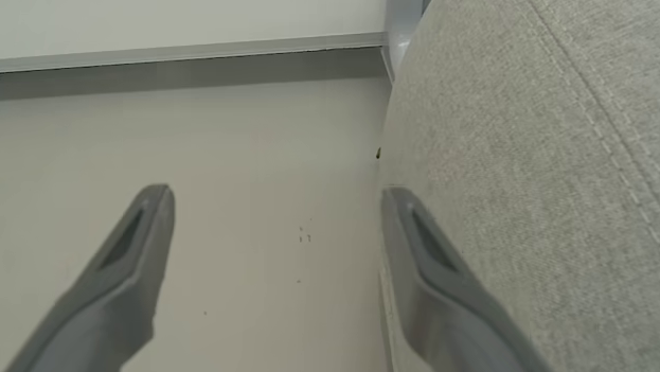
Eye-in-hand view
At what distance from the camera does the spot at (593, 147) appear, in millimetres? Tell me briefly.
The spot at (593, 147) sits 169 mm from the camera.
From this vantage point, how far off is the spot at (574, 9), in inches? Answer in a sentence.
Along the camera's viewing axis, the spot at (574, 9) is 8.0 in out.
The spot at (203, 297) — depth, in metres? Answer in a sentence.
From the viewpoint of this photo, the spot at (203, 297) is 0.479 m away.
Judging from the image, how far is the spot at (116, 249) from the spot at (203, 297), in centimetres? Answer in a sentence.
The vector from the spot at (116, 249) to the spot at (203, 297) has a length of 41.0 cm.
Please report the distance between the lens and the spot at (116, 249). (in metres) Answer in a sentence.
Measured from the camera, the spot at (116, 249) is 0.088 m away.
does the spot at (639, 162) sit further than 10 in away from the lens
No.
